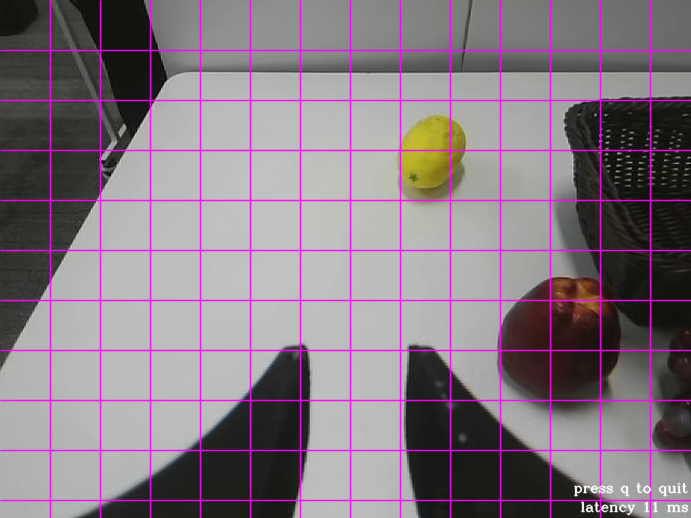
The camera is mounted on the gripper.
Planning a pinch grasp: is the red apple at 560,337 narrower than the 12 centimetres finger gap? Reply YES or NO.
YES
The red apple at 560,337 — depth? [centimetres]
about 31.7 centimetres
